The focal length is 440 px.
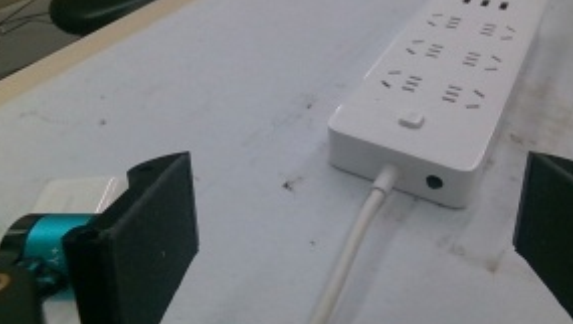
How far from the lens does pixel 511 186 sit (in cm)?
23.4

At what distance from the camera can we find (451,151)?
0.714ft

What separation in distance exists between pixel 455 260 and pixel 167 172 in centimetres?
16.0

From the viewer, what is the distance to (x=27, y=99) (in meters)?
0.36

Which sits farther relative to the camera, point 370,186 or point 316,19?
point 316,19

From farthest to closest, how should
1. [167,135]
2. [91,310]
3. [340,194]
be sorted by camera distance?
[167,135]
[340,194]
[91,310]

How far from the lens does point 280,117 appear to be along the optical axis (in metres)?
0.30

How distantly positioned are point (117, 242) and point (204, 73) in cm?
30.3

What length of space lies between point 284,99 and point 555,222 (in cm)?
24.7

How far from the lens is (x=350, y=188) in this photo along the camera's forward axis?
24.8 cm

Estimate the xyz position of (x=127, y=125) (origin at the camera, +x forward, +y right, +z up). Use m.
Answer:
(0.317, -0.112, 0.025)

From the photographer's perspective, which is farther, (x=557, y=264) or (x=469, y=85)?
(x=469, y=85)

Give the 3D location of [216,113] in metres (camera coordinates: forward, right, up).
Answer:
(0.315, -0.049, 0.034)

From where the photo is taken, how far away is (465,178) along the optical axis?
0.21m

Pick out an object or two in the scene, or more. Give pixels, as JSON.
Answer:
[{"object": "white cord", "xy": [334, 284]}]

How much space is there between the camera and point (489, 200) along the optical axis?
0.23 metres

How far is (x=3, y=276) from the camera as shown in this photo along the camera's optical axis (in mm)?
69

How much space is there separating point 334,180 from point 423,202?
5.2 centimetres
